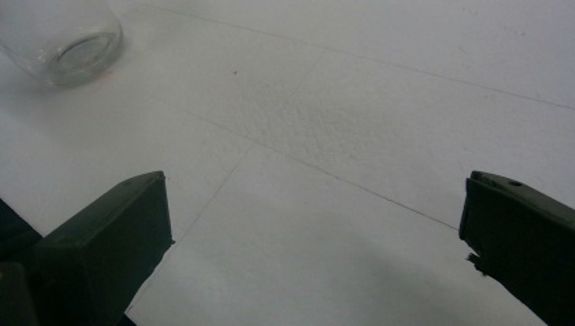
the spot at [471, 30] depth (from camera) (meters): 0.206
depth reading for the spot at [369, 45] (meters): 0.212
depth at the spot at [190, 307] (meters): 0.138
